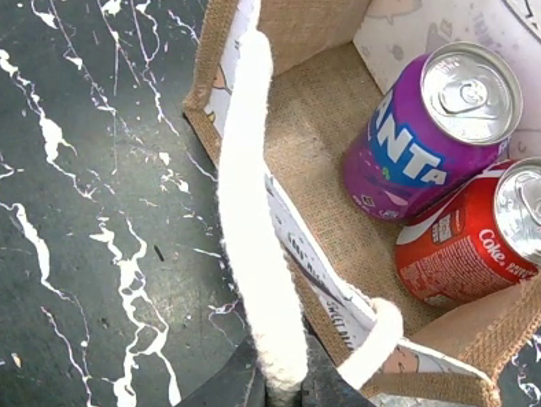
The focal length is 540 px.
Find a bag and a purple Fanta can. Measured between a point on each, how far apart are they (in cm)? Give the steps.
Bag: pixel (345, 13), depth ≈ 31.8 cm
Purple Fanta can: pixel (442, 125), depth ≈ 24.7 cm
Gap across the image ≈ 9.5 cm
Depth gap = 31.8 − 24.7 = 7.1 cm
Distance = √(gap across the image² + depth gap²) = √(9.5² + 7.1²) = 11.9 cm
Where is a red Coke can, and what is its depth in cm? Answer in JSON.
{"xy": [522, 219], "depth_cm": 24.7}
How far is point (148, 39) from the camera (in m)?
0.350
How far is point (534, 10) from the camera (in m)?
0.237
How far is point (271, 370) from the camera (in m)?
0.110
